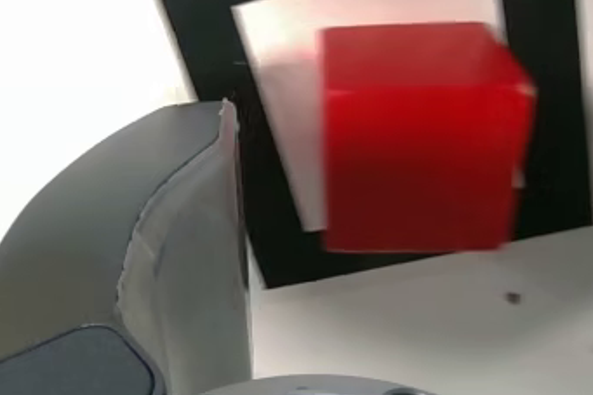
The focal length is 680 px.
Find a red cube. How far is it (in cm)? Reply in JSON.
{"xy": [432, 100], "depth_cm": 13.4}
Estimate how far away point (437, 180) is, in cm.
14.3
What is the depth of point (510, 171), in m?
0.139
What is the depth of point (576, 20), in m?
0.163
